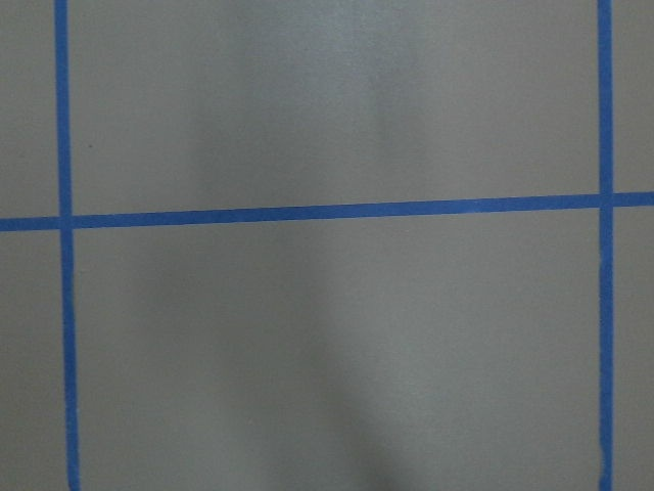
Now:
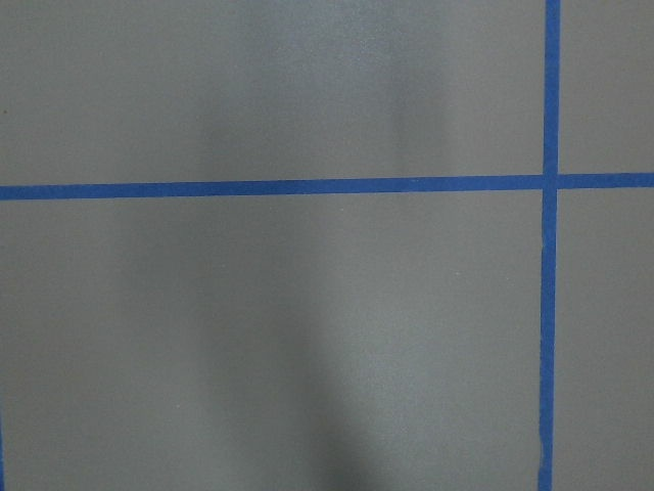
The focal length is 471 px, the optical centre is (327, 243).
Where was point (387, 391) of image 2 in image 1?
[453, 402]
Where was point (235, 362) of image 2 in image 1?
[306, 375]
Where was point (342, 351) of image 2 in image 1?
[409, 363]
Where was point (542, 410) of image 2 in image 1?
[602, 419]
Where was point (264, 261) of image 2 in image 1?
[334, 278]
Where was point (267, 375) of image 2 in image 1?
[337, 388]
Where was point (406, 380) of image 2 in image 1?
[470, 391]
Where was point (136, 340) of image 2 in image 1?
[212, 354]
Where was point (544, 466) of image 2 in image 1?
[605, 474]
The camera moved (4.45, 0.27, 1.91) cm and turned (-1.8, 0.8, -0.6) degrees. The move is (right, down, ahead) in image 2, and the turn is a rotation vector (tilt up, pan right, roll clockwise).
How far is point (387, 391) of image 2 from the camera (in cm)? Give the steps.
Match in image 1: (453, 402)
Lens distortion: small
Corrected for the turn = (453, 402) rotated by (1.8, -0.8, 0.6) degrees = (443, 386)
Disparity in x = 443 - 387 = 56 px
Pixels from centre = 443 - 327 = 116 px
Depth = (focal length · move right - pixels from centre · move ahead) / disparity = (471 · 4.45 - 116 · 1.91) / 56 = (2095.95 - 221.56) / 56 = 1874.39 / 56 = 33.5 cm
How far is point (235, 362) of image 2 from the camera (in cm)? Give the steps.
Match in image 1: (306, 375)
Lens distortion: small
Corrected for the turn = (306, 375) rotated by (1.8, -0.8, 0.6) degrees = (298, 359)
Disparity in x = 298 - 235 = 63 px
Pixels from centre = 298 - 327 = -29 px
Depth = (focal length · move right - pixels from centre · move ahead) / disparity = (471 · 4.45 - (-29) · 1.91) / 63 = (2095.95 - (-55.39)) / 63 = 2151.34 / 63 = 34.1 cm
